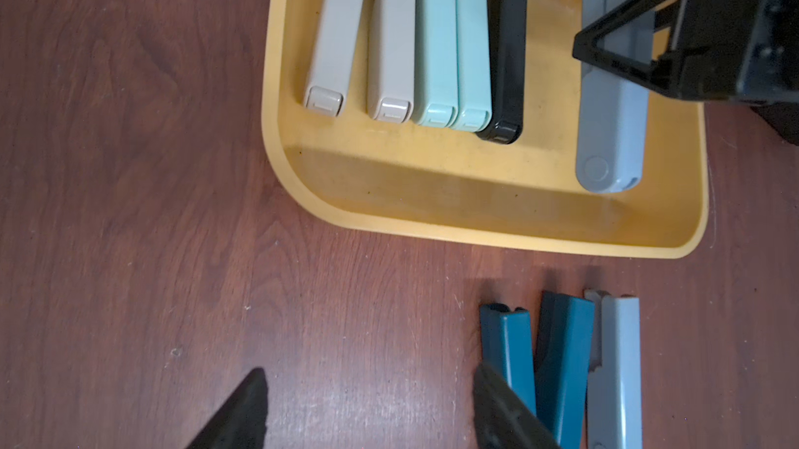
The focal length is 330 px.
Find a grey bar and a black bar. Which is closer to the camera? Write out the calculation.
Grey bar: at (611, 130), depth ≈ 21.1 cm
Black bar: at (507, 48), depth ≈ 25.9 cm
Compare the depths: 21.1 < 25.9
Answer: grey bar
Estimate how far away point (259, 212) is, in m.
0.221
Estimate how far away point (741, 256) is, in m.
0.391
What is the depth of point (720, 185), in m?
0.391
